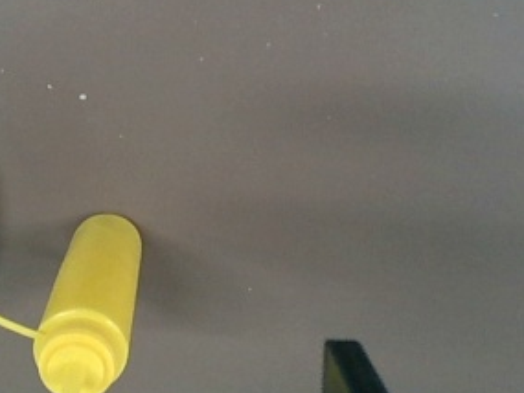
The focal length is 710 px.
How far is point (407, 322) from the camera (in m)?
0.49
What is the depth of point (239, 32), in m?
0.46
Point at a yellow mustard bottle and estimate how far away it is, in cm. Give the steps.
Pixel: (83, 333)
Opposite edges: (48, 299), (131, 329)
Apparent size = √((131 - 48)² + (329 - 299)²) = 88 px
Actual size ≈ 4.7 cm
Depth = focal length · actual size / apparent size = 710 · 4.7 / 88 = 37.9 cm
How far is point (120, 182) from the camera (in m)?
0.48
